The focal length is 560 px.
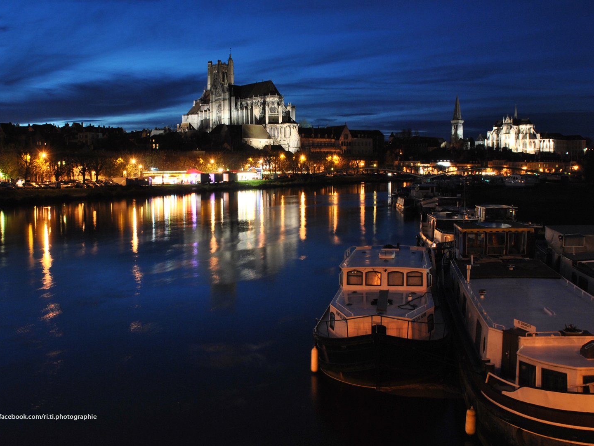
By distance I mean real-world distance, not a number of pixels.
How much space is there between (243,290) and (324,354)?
8764mm

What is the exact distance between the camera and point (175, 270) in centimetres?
2403

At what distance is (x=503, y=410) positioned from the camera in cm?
848

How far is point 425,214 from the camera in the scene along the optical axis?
129 feet

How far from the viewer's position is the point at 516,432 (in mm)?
8360

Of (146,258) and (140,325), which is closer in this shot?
(140,325)

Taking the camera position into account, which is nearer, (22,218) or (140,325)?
(140,325)

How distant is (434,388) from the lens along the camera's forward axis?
37.6 feet

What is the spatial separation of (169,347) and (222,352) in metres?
1.48

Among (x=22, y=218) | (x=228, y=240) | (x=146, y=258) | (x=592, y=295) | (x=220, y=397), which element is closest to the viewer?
(x=220, y=397)

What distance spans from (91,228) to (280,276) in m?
21.7

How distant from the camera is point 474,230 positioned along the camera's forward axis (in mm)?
16426

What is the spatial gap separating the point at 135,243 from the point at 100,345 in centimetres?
1808

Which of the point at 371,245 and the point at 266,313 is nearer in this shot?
the point at 266,313

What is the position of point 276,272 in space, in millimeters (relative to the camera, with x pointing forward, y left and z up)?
(23305, 855, -2063)

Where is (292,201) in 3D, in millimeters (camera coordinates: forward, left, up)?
(65248, 512, 2527)

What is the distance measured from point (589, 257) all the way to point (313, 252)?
14328mm

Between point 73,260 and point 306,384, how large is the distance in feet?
60.4

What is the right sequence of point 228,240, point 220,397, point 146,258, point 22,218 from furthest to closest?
point 22,218 → point 228,240 → point 146,258 → point 220,397

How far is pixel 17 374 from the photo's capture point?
1256 cm

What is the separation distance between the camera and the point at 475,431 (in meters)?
9.72

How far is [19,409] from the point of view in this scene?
11.0 meters

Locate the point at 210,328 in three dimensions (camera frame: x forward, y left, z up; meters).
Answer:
(15.74, 2.44, -2.98)
